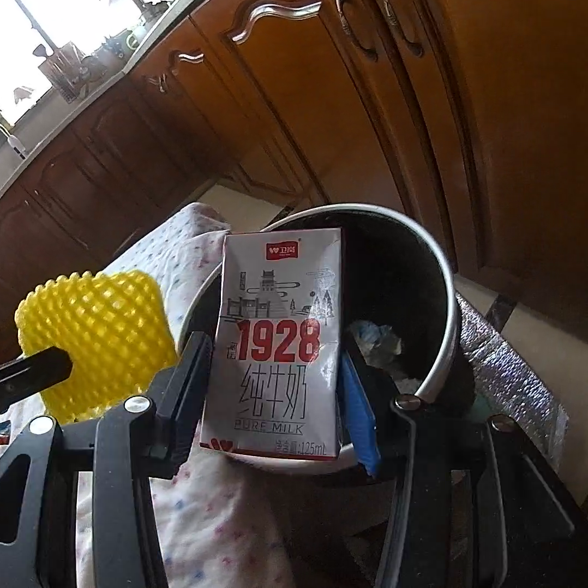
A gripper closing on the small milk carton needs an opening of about 4.3 cm.
